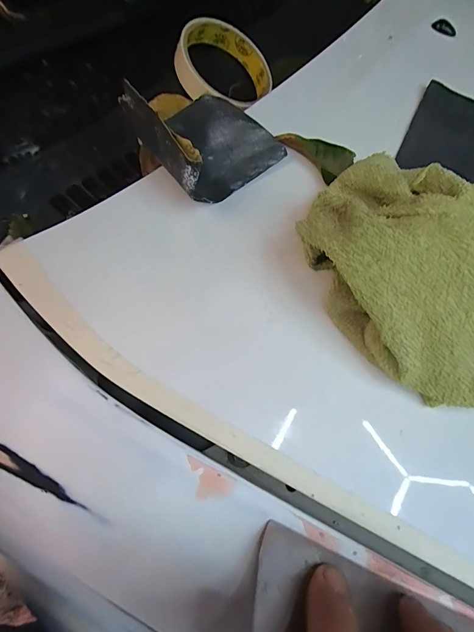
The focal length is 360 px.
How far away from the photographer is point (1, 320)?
0.179m

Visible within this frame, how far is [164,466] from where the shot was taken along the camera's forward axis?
16.5 centimetres

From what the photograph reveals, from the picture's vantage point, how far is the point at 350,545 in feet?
0.522

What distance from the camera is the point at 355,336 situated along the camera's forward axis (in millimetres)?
187

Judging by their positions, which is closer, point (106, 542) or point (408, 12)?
point (106, 542)

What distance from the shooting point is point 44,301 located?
0.599 ft

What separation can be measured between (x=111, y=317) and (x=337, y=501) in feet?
0.458

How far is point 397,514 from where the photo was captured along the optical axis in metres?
0.162

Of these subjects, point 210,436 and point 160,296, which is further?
point 160,296

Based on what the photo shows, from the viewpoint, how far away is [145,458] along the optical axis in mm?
166

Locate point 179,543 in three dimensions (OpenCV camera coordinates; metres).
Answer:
(-0.026, 0.102, 0.161)

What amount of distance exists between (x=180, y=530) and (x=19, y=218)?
20.3 cm

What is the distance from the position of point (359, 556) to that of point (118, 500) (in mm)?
110

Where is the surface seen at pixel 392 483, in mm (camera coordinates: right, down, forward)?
(72, 78, 167)

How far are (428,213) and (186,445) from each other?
0.506 feet

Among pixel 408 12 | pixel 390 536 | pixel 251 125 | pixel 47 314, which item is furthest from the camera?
pixel 408 12

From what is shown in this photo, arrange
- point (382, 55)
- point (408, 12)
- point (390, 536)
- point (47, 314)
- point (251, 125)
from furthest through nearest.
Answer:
point (408, 12) > point (382, 55) > point (251, 125) > point (47, 314) > point (390, 536)

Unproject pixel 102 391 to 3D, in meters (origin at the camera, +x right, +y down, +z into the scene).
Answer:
(-0.064, 0.036, 0.171)

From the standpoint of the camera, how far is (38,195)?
236 millimetres

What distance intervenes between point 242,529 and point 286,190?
18.9 cm

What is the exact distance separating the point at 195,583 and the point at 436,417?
0.140 meters

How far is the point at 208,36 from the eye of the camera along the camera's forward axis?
31.5 centimetres

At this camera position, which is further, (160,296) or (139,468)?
(160,296)
